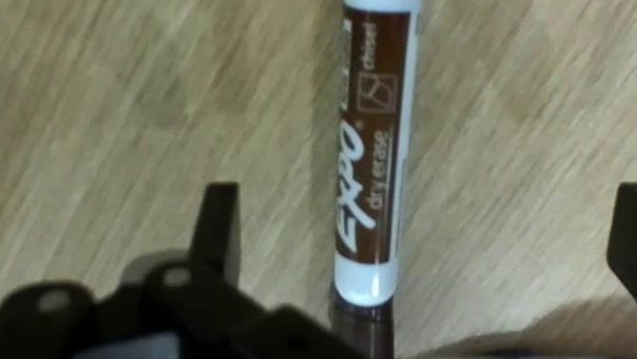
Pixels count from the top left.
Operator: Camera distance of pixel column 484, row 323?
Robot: 19.9 cm
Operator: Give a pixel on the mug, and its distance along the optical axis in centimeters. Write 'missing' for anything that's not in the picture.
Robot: missing
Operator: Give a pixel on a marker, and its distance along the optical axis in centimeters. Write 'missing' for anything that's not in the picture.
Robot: column 376, row 138, 15.6 cm
